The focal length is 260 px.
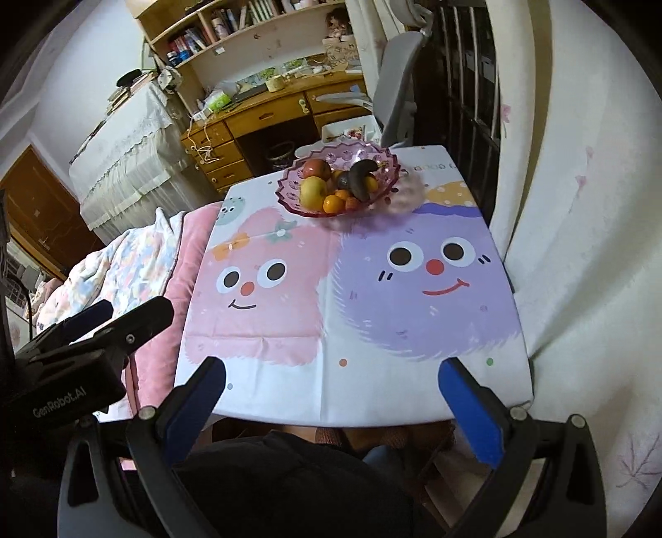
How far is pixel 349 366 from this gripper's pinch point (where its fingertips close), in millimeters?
269

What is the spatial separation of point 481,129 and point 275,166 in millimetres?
1441

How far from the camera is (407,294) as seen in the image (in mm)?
414

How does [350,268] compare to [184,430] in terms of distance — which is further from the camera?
[350,268]

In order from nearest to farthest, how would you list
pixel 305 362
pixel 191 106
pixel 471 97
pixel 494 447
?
pixel 494 447, pixel 305 362, pixel 471 97, pixel 191 106

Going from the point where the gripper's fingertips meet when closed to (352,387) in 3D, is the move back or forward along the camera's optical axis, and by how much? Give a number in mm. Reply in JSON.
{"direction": "forward", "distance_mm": 234}

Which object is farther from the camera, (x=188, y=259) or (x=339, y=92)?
(x=339, y=92)

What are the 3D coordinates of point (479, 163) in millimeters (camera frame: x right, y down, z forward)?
(456, -375, 621)

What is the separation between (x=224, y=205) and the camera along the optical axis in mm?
699

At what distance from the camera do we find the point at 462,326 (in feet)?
1.187

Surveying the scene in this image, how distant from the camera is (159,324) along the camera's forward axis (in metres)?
0.115

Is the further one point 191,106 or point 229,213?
point 191,106

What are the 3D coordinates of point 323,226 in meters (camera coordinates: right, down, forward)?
(-0.019, -0.128, 0.540)

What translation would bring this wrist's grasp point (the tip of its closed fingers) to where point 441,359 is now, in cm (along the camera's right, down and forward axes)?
(16.4, 7.6, 21.8)

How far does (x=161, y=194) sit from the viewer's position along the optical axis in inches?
56.46

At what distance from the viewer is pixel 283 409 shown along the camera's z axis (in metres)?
0.371

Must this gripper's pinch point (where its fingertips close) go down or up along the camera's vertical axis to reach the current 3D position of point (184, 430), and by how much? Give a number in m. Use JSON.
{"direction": "down", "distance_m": 0.021}

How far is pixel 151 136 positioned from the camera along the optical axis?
1.127m

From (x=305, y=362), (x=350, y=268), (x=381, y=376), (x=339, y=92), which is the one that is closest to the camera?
(x=381, y=376)

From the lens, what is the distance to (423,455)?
30.22 inches

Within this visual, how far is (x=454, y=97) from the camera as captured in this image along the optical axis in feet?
2.065

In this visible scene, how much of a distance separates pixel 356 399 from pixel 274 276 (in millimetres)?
288

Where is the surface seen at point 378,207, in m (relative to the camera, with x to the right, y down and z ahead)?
(0.101, -0.170, 0.529)

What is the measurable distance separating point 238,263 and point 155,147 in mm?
1373

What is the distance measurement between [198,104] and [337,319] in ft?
6.078

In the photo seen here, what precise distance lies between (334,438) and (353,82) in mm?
1614

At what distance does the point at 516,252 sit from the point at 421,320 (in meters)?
0.206
